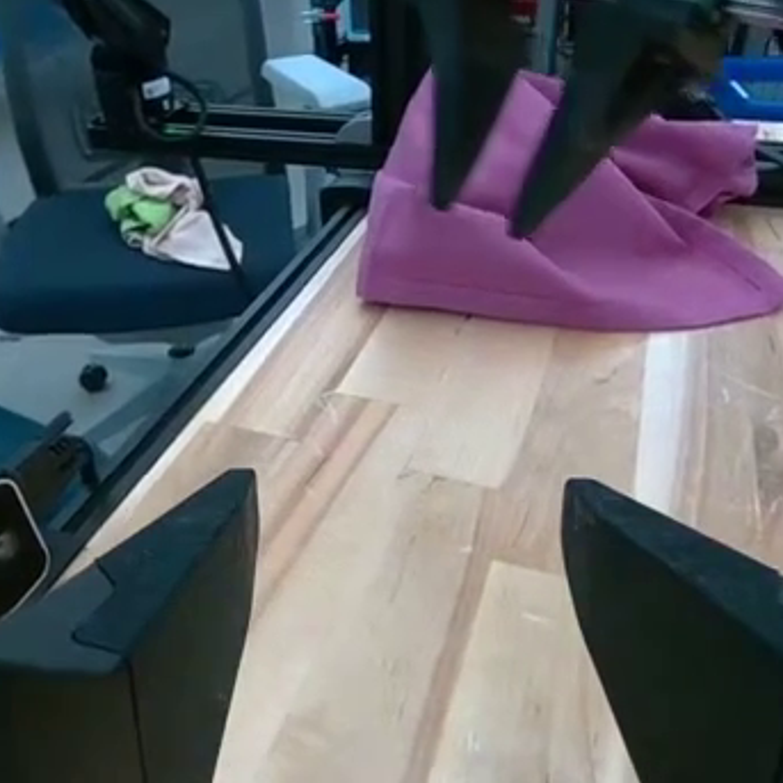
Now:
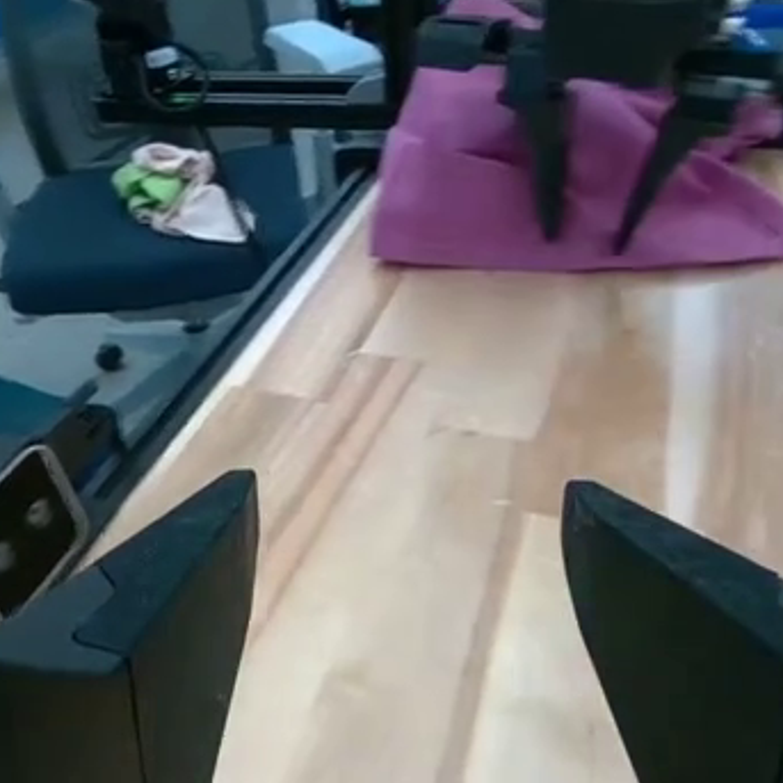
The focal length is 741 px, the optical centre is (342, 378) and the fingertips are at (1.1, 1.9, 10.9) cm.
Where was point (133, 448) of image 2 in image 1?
[105, 480]
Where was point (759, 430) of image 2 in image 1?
[722, 485]
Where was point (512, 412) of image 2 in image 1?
[482, 459]
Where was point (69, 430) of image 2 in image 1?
[39, 463]
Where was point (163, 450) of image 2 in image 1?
[135, 484]
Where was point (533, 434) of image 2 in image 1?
[501, 483]
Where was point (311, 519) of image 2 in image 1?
[278, 561]
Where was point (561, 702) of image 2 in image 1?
[516, 755]
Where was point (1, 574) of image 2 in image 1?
out of view
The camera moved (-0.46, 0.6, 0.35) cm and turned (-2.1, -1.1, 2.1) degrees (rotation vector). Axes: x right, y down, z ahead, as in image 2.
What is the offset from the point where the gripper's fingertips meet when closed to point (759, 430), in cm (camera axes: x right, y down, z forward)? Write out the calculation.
Match in image 1: (722, 485)
Lens distortion: small
Without the rotation = (722, 485) rotated by (2.1, 1.1, -2.1) degrees = (742, 444)
Disparity in x = 742 - 759 = -17 px
Pixels from centre = 742 - 342 = 400 px
Depth = (focal length * move right - pixels from centre * move ahead) / disparity = (741 * (-0.46) - 400 * 0.35) / (-17) = (-340.86 - 140) / (-17) = -480.86 / (-17) = 28.3 cm
Right of the camera: about 16.1 cm
Down from the camera: about 2.0 cm
From the fingertips = (right, down, depth) - fingertips = (16.1, 2.0, 28.3) - (1.1, 1.9, 10.9) = (15.0, 0.1, 17.4) cm
Would closing now pinch that exact spot? no
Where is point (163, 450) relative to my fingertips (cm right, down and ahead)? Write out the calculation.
Match in image 1: (135, 484)
Lens distortion: small, but the parallax is too slight for a reliable depth
Estimated depth: about 29.4 cm
Right of the camera = (x - centre x) * depth / focal length = (163 - 342) * 29.4 / 741 = -7.1 cm
Down from the camera = (y - centre y) * depth / focal length = (450 - 378) * 29.4 / 741 = 2.9 cm
From the fingertips = (right, down, depth) - fingertips = (-7.1, 2.9, 29.4) - (1.1, 1.9, 10.9) = (-8.2, 1.0, 18.5) cm
Would closing now pinch that exact spot? no
